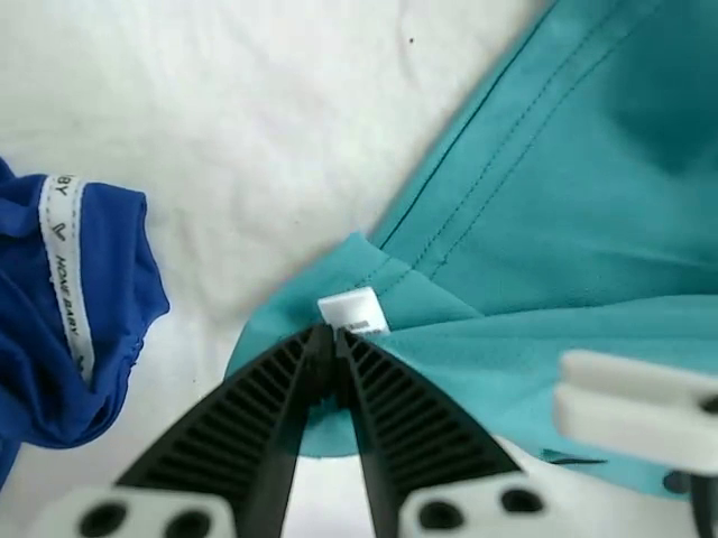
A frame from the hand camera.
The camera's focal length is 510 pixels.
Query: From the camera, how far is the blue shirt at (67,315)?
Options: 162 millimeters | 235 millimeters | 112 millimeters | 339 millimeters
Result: 162 millimeters
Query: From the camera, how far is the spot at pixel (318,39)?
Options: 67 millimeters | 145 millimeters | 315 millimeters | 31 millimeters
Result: 145 millimeters
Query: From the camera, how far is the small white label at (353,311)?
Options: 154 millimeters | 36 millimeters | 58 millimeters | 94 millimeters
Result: 154 millimeters
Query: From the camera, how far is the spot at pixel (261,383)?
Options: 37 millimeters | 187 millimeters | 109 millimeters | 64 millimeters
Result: 109 millimeters
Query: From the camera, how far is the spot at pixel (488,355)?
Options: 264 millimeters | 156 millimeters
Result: 156 millimeters
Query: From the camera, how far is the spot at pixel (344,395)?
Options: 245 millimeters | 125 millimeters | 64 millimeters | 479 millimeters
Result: 125 millimeters
